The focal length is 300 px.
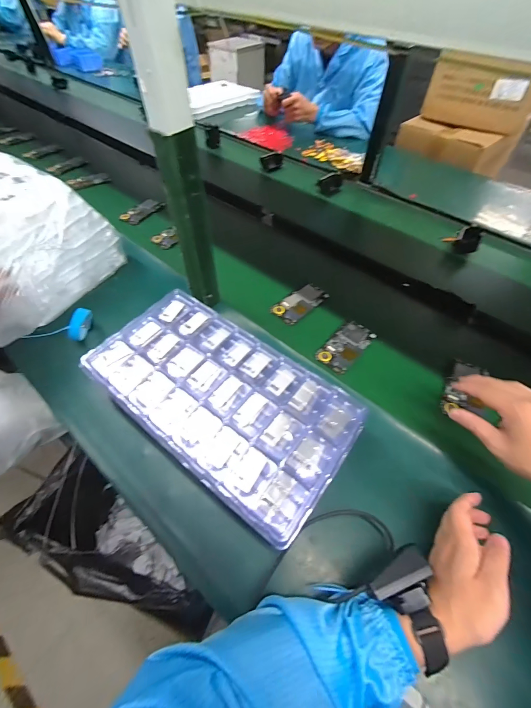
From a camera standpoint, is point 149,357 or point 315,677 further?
point 149,357

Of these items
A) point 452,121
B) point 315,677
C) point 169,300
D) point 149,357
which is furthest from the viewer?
point 452,121

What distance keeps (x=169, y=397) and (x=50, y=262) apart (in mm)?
344

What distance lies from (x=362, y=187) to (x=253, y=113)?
876mm

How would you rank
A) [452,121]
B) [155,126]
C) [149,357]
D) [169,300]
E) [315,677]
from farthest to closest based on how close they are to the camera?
[452,121] → [169,300] → [149,357] → [155,126] → [315,677]

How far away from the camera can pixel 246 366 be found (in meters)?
0.463

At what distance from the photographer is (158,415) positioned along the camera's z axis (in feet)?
1.373

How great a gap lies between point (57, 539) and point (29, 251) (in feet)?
1.754

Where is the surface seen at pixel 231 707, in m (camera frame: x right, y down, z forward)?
(-0.030, 0.303, 0.258)

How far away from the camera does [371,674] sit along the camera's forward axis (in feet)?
0.904

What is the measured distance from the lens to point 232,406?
0.435m

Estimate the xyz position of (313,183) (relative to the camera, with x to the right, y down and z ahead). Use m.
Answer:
(0.154, -0.545, 0.959)

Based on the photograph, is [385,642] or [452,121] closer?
[385,642]

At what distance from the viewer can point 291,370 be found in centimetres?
45.7

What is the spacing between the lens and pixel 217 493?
363 millimetres

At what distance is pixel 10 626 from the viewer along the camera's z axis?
104.5cm

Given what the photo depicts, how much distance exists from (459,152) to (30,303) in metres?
1.372

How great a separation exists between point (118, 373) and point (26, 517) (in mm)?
416

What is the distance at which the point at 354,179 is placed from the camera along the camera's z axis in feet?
3.193

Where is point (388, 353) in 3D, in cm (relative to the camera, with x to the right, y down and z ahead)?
(25.3, 0.0, 61.9)

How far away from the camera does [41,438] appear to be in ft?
2.472

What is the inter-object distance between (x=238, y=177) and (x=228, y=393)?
86.6 centimetres

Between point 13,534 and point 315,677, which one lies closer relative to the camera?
point 315,677
